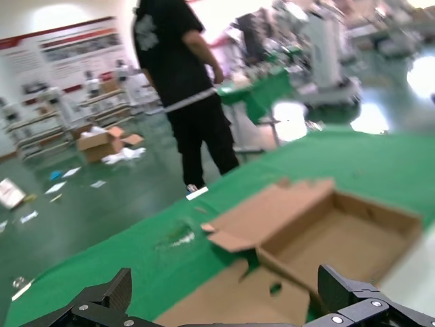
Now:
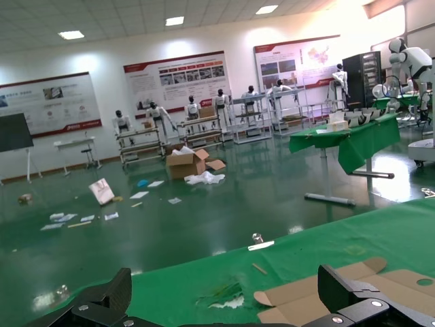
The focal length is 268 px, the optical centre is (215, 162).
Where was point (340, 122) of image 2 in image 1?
[241, 79]
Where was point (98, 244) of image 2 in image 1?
[21, 250]
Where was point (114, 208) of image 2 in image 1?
[29, 209]
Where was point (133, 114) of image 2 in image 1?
[20, 100]
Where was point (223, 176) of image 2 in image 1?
[143, 149]
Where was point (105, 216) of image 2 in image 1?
[21, 219]
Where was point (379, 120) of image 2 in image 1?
[272, 73]
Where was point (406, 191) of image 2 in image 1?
[301, 130]
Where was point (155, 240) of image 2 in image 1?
[88, 227]
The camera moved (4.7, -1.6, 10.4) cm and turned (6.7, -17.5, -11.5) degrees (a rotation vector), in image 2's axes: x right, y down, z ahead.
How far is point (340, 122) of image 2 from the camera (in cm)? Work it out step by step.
In image 1: (241, 79)
Lens distortion: small
Corrected for the turn = (241, 79) rotated by (-6.7, 17.5, 11.5) degrees = (341, 122)
Shift in x = 341 - 340 = 1 px, too small to triangulate
Depth ≈ 239.0 cm
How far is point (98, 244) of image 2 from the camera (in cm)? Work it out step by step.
In image 1: (21, 250)
Lens distortion: small
Corrected for the turn = (21, 250) rotated by (-6.7, 17.5, 11.5) degrees = (107, 240)
Shift in x = 107 - 98 = 9 px, too small to triangulate
Depth ≈ 281.6 cm
